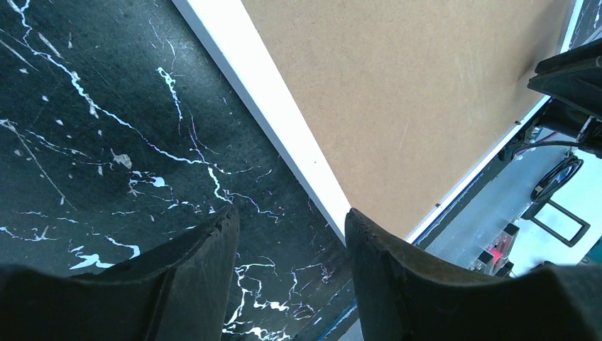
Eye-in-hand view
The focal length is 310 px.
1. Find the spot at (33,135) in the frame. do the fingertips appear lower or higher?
lower
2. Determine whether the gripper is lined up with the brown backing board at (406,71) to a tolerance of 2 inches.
no
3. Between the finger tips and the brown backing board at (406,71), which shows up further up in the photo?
the brown backing board at (406,71)
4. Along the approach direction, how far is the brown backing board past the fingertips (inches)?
4 inches
